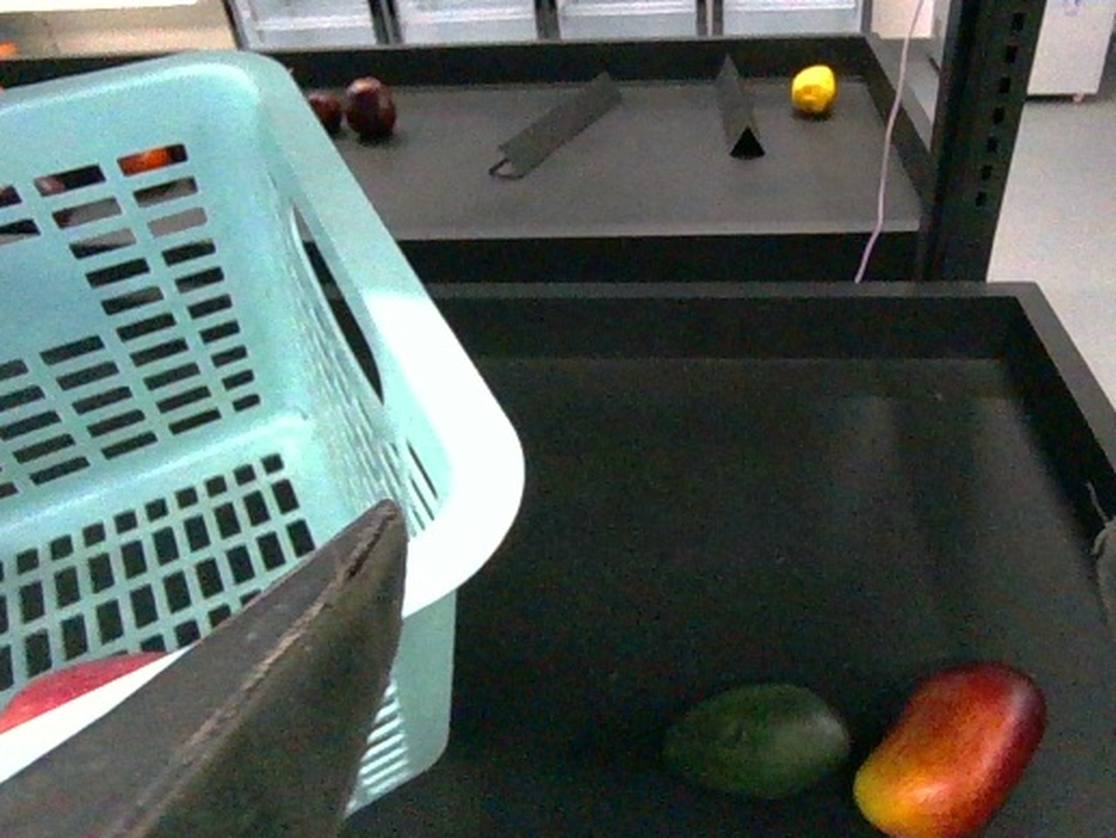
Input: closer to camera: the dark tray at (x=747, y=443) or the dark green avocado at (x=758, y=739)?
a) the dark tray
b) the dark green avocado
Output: b
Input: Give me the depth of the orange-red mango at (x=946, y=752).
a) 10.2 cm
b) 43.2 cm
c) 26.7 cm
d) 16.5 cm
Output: b
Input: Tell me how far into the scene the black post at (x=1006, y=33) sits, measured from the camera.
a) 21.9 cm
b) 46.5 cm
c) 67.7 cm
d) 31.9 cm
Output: c
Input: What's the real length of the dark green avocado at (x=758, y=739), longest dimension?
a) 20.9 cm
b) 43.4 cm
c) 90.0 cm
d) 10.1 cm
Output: d
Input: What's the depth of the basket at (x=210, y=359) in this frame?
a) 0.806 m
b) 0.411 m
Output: b
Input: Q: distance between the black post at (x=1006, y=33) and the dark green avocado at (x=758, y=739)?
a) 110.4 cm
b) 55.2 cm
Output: b
